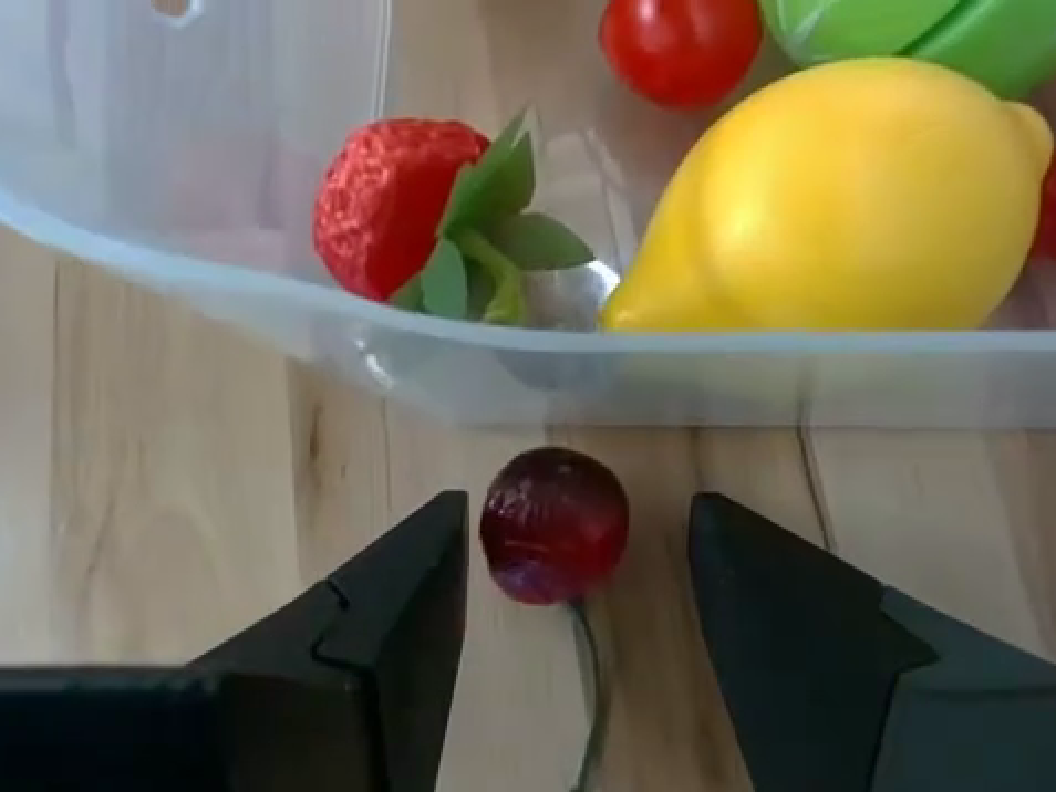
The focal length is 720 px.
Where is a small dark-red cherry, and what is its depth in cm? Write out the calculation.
Location: (556, 525)
Edges: (554, 447), (554, 602)
Span in pixels = 602 - 447 = 155 px
Real span ≈ 2.2 cm
Depth = focal length * real span / span in pixels = 720 * 2.2 / 155 = 10.2 cm
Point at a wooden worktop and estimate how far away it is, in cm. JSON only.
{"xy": [105, 487], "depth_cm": 12.1}
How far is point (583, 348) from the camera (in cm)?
6.9
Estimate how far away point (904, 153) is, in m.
0.083
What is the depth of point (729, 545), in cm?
9.0
